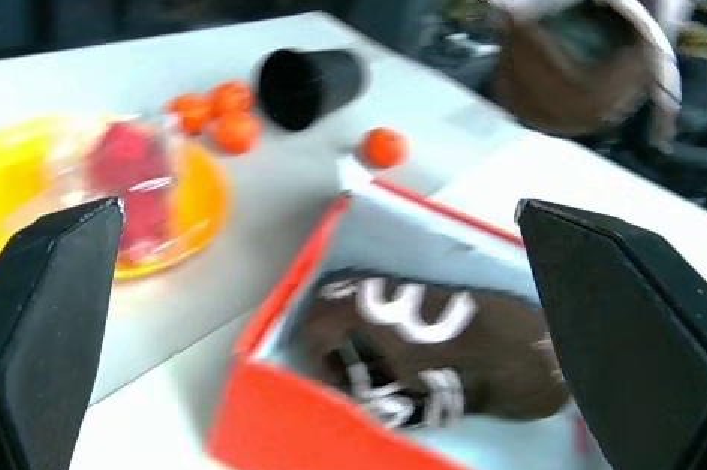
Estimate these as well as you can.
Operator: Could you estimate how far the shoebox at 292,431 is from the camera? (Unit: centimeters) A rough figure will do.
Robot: Close to 26cm.
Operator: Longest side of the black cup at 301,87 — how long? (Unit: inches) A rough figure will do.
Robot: I make the black cup at 301,87 about 4in.
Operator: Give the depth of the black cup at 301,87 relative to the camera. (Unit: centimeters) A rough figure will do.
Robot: The depth is 61cm.
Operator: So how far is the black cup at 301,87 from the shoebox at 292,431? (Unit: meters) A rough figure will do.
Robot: They're about 0.42m apart.
